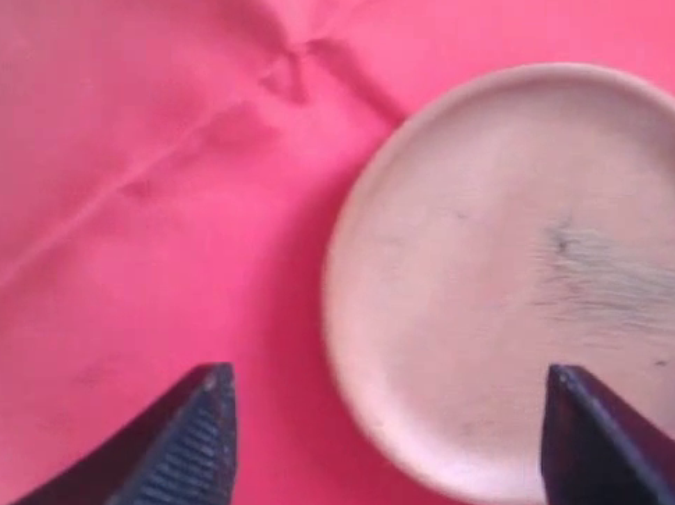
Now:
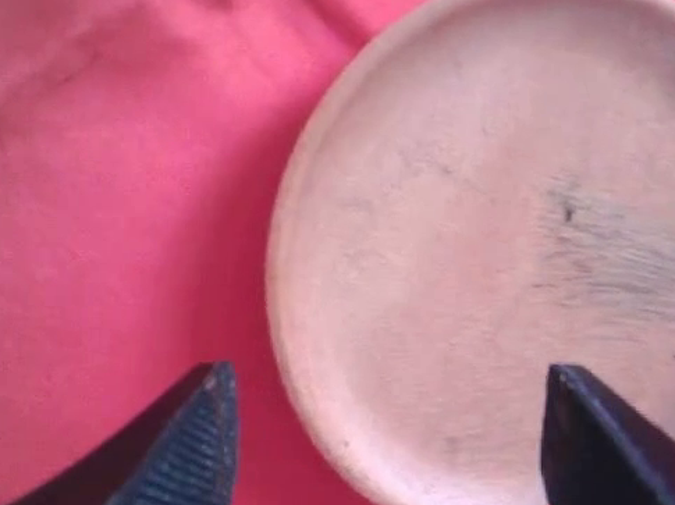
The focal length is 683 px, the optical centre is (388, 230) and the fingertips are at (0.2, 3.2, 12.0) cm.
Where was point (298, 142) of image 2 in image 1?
[348, 196]
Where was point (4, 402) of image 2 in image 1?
[141, 386]
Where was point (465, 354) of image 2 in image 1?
[478, 356]
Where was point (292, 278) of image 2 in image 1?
[341, 296]
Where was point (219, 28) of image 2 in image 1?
[298, 118]
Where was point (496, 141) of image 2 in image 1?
[502, 192]
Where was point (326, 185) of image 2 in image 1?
[368, 227]
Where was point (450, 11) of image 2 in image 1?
[465, 97]
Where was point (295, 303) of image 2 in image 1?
[342, 315]
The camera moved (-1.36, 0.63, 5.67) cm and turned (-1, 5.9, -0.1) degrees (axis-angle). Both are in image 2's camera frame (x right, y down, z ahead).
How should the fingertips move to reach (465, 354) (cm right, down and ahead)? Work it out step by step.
In image 1: (478, 356)
Lens distortion: small
With the camera's turn undone = (478, 356) rotated by (1, -5.9, 0.1) degrees = (407, 343)
Parallax in x = 407 − 465 = -58 px
Pixels from centre = 407 − 388 = 19 px
Depth = (focal length × move right − pixels from centre × move ahead) ÷ parallax = (683 × (-1.36) − 19 × 5.67) ÷ (-58) = (-928.88 − 107.73) ÷ (-58) = -1036.61 ÷ (-58) = 17.9 cm
Right of the camera = (x − centre x) × depth ÷ focal length = (465 − 388) × 17.9 ÷ 683 = 2.0 cm
Down from the camera = (y − centre y) × depth ÷ focal length = (354 − 230) × 17.9 ÷ 683 = 3.2 cm
Offset = (right, down, depth) − fingertips = (2.0, 3.2, 17.9) − (0.2, 3.2, 12.0) = (1.8, 0.0, 5.9) cm
Would closing now pinch that exact spot? no
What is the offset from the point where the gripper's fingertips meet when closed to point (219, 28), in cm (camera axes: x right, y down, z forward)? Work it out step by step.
In image 1: (298, 118)
Lens distortion: small
With the camera's turn undone = (298, 118) rotated by (1, -5.9, 0.1) degrees = (225, 103)
Parallax in y = 103 − 28 = 75 px
Pixels from centre = 103 − 230 = -127 px
Depth = (focal length × move down − pixels from centre × move ahead) ÷ parallax = (683 × 0.63 − (-127) × 5.67) ÷ 75 = (430.29 − (-720.09)) ÷ 75 = 1150.38 ÷ 75 = 15.3 cm
Right of the camera = (x − centre x) × depth ÷ focal length = (219 − 388) × 15.3 ÷ 683 = -3.8 cm
Down from the camera = (y − centre y) × depth ÷ focal length = (28 − 230) × 15.3 ÷ 683 = -4.5 cm
Offset = (right, down, depth) − fingertips = (-3.8, -4.5, 15.3) − (0.2, 3.2, 12.0) = (-4.0, -7.7, 3.3) cm
Would closing now pinch that exact spot? no
